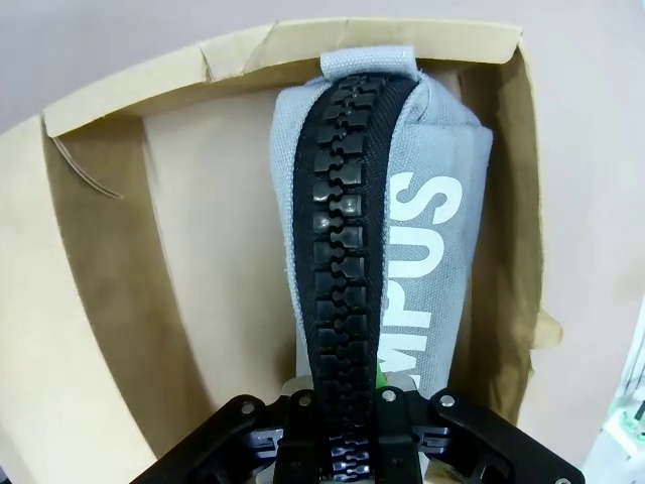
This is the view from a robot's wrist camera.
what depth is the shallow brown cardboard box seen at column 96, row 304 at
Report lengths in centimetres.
13.8
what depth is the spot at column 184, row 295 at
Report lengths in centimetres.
21.7
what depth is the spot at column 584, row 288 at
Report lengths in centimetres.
21.1
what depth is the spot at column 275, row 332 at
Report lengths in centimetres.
22.2
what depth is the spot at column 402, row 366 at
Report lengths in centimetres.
13.3
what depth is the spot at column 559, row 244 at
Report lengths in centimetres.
20.3
